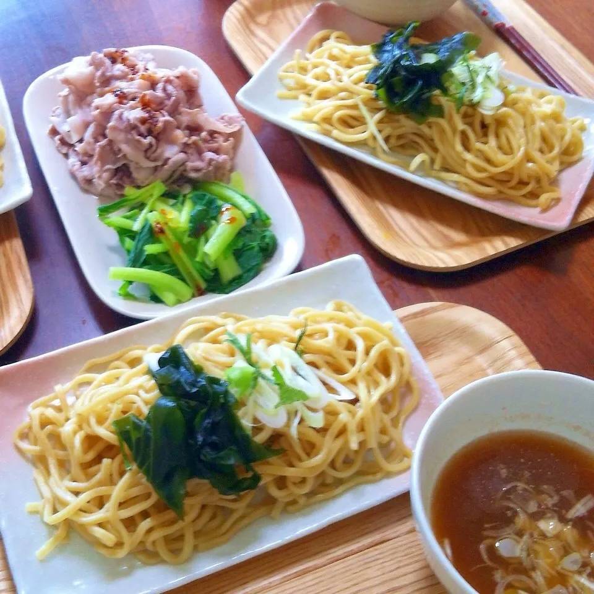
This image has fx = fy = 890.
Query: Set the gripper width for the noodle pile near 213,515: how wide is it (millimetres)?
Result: 106mm
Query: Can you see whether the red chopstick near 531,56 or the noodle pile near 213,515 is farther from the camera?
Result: The red chopstick
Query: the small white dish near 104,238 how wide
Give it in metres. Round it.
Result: 0.17m
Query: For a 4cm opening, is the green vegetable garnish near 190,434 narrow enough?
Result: No
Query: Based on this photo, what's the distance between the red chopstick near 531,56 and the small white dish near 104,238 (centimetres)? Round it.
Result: 34cm
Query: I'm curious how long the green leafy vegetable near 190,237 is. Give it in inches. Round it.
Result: 4in
